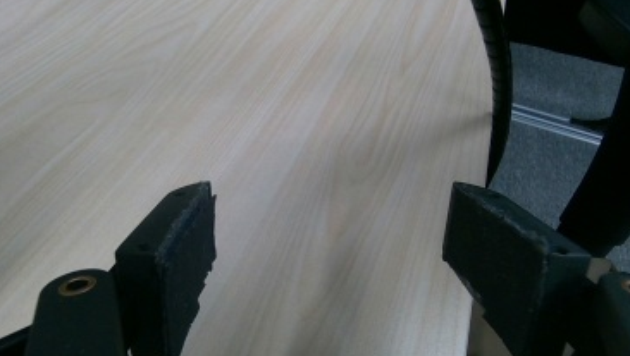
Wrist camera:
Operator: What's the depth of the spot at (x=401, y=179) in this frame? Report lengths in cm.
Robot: 21.4 centimeters.
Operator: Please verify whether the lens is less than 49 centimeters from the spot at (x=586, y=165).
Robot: Nope.
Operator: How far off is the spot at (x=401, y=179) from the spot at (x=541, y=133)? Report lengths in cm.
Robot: 119.5 centimeters.
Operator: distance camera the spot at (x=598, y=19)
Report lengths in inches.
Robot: 10.7 inches.
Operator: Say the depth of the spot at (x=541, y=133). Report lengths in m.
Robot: 1.200 meters.
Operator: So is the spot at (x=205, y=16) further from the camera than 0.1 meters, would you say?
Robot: Yep.
